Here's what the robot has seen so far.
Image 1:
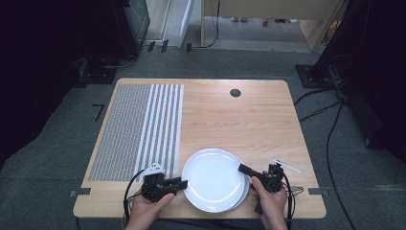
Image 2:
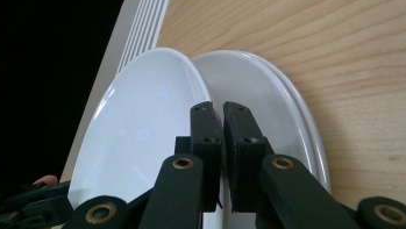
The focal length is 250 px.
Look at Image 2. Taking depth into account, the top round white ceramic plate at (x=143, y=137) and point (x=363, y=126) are 15.4 centimeters apart.
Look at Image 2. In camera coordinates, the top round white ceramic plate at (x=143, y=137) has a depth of 20.8 centimeters.
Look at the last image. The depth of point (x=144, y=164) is 20.4 centimeters.
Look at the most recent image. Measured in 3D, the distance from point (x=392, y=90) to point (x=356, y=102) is 1.4 centimeters.
